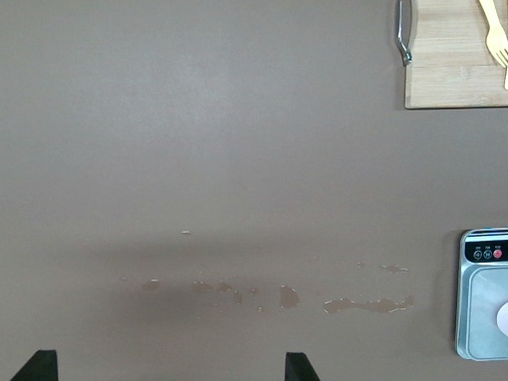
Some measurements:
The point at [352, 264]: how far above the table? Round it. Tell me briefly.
Measured up from the table, the point at [352, 264] is at 0.00 metres.

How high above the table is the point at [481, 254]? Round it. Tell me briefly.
Relative to the table, the height of the point at [481, 254] is 0.02 metres.

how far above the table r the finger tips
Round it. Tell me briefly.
To bring its tips level with the table, the hand must descend 0.41 metres.

